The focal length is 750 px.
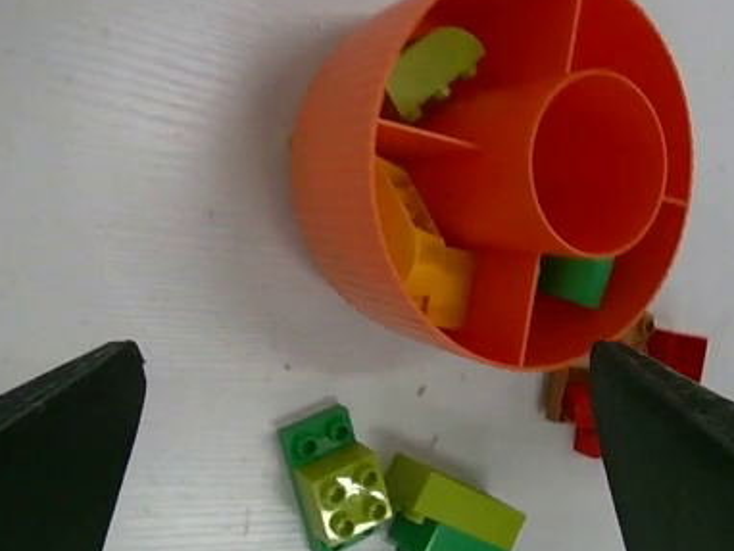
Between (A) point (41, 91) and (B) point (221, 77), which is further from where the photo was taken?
(B) point (221, 77)

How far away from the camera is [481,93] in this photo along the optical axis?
0.280 meters

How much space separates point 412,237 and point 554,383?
17.4 cm

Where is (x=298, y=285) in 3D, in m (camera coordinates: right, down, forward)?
(-0.029, 0.004, 0.329)

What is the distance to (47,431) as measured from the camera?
0.365 ft

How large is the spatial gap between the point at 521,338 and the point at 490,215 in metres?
0.046

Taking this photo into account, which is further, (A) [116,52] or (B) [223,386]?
(B) [223,386]

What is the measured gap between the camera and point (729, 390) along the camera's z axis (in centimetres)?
47.1

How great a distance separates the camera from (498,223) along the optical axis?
0.846 feet

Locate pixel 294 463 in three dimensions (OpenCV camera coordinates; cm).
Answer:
(-3.1, 8.1, 32.5)

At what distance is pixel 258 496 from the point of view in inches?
12.96

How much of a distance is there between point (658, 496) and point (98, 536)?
93 mm

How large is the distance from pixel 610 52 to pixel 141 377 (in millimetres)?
235

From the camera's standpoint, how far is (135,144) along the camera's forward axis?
29.2 centimetres

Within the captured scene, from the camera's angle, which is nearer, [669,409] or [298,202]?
[669,409]

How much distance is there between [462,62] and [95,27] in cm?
13.8

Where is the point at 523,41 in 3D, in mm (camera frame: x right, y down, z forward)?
(62, -92, 294)

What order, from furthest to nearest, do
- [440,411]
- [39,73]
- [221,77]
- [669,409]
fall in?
[440,411]
[221,77]
[39,73]
[669,409]

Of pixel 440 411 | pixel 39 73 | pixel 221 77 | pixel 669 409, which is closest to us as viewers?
pixel 669 409

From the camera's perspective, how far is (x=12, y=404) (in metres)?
0.109

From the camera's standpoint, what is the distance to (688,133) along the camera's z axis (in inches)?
11.71

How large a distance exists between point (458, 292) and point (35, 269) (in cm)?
15.9

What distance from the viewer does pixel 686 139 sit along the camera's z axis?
0.299 metres
